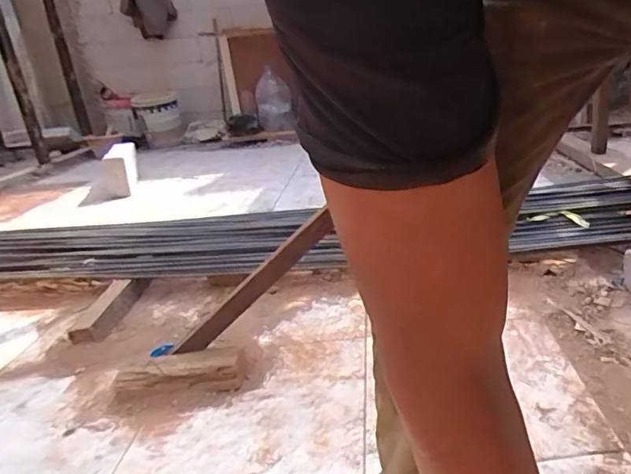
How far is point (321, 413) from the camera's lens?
3.004ft

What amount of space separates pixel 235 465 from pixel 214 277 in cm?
72.1

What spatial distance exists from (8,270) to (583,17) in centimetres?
164.2

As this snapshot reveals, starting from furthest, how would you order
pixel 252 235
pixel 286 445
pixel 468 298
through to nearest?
pixel 252 235 > pixel 286 445 > pixel 468 298

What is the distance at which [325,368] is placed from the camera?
1.04 metres

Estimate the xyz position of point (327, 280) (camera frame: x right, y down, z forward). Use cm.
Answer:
(4.5, 11.9, 143.3)

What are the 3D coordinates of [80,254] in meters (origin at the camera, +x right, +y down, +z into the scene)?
(-0.651, 0.043, 1.621)

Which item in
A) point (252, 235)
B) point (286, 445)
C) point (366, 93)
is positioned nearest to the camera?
point (366, 93)

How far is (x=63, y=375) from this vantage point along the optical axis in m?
1.19

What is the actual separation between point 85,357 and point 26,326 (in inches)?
10.65

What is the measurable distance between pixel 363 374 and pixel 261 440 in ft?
0.73

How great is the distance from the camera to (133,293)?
1486 mm

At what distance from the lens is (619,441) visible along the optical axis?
705mm

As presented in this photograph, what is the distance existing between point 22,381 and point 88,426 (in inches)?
10.10

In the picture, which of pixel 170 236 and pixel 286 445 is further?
pixel 170 236

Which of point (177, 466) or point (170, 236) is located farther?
point (170, 236)

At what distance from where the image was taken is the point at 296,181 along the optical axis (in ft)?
9.45

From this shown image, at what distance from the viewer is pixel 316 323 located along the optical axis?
1233 millimetres

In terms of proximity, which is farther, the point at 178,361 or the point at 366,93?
the point at 178,361

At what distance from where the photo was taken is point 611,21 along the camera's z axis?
1.107 ft

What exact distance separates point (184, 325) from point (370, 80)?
1.22m

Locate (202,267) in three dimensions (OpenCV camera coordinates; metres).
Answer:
(-0.303, 0.083, 1.528)

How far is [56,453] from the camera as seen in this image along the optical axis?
94.0 cm
